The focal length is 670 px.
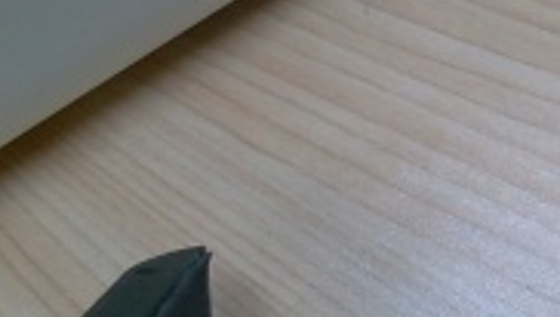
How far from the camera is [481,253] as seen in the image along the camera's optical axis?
12.8 cm

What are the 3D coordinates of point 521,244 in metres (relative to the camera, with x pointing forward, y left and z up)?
(0.127, -0.048, -0.017)

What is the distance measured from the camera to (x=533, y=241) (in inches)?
5.02

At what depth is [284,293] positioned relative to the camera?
13.0 centimetres

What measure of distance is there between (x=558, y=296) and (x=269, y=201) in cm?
6.2

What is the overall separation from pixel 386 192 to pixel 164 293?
0.226 feet

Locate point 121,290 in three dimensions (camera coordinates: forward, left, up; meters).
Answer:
(0.083, 0.019, -0.016)

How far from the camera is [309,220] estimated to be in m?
0.139

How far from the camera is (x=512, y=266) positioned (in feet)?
0.411

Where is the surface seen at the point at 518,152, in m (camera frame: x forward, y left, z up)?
(0.140, -0.051, 0.002)

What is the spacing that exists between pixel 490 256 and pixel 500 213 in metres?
0.010

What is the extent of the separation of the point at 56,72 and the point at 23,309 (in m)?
0.048

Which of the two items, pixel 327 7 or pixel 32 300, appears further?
pixel 327 7

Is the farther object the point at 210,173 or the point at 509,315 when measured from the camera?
the point at 210,173

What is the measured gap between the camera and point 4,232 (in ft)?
0.491

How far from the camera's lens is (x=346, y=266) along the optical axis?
0.131 meters

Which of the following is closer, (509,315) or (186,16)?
(509,315)

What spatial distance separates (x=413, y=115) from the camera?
0.149m

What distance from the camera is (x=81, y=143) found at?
160mm
